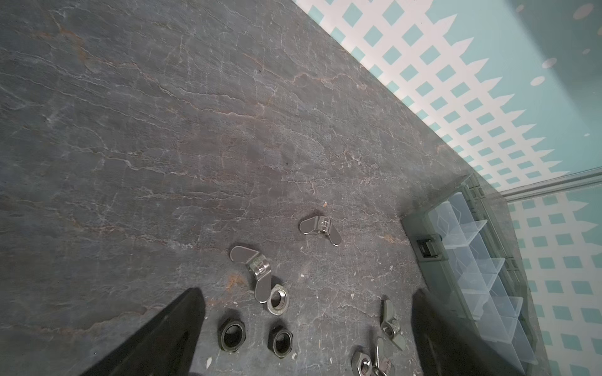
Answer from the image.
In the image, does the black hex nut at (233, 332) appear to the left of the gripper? yes
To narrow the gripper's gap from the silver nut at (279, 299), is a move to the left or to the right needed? left
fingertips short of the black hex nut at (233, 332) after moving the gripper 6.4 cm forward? no
